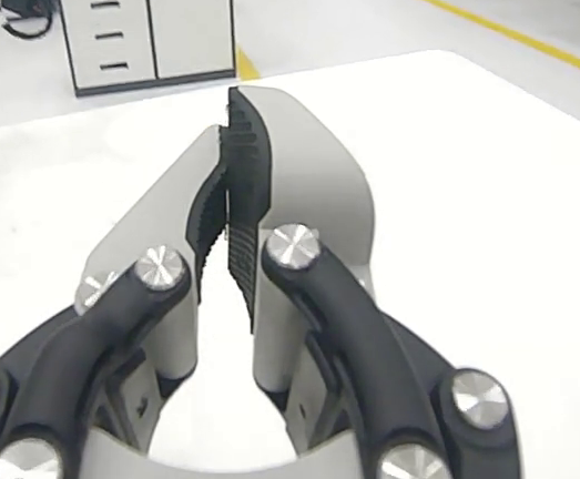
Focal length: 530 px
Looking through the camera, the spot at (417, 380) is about 7.6cm away.
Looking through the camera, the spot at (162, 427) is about 28.7cm away.
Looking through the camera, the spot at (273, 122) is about 11.0cm away.
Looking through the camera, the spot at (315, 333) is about 8.4cm away.
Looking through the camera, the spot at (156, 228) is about 9.8cm away.
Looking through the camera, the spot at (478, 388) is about 7.9cm away.
